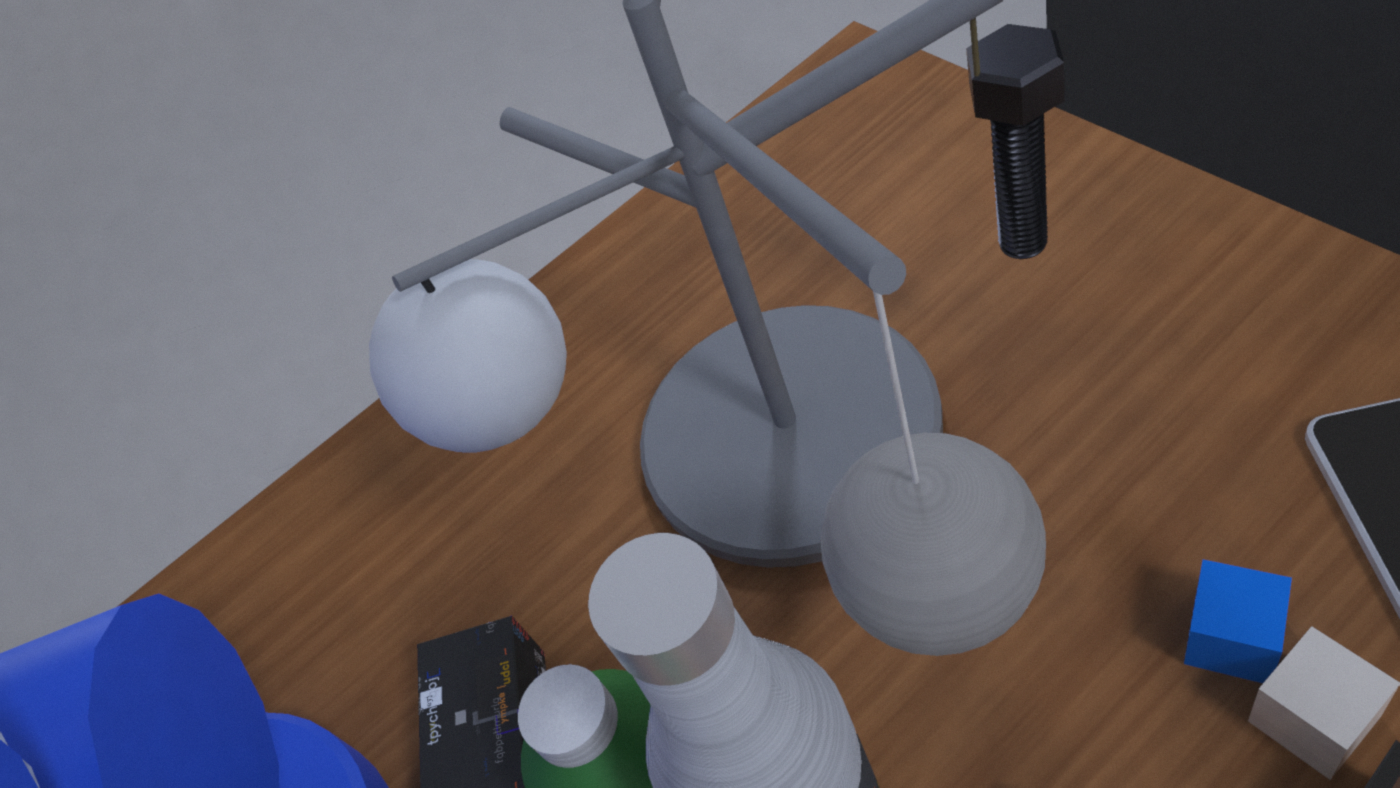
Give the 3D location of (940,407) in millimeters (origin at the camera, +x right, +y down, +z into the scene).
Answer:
(112, 6, 524)

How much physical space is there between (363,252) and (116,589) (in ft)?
1.948

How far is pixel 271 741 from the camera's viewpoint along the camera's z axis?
1.396 ft

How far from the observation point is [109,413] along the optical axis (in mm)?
1651

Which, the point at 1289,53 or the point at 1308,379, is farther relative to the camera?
the point at 1289,53

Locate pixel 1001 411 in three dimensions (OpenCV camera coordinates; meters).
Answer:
(0.142, 0.008, 0.527)

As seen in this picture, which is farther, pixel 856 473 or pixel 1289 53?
pixel 1289 53

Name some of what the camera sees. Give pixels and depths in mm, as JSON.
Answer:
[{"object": "bottle", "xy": [584, 730], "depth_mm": 357}]

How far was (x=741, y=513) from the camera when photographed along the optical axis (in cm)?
51.4

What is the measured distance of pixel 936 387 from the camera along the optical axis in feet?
1.742

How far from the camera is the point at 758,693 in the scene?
0.279 meters

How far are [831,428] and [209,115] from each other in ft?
6.252

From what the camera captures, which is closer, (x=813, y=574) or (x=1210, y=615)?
(x=1210, y=615)

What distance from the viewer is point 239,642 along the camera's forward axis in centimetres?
56.3

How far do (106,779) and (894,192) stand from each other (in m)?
0.472

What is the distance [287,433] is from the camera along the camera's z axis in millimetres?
1530

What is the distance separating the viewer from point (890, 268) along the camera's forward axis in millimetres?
237

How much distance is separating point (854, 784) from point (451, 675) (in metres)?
0.212
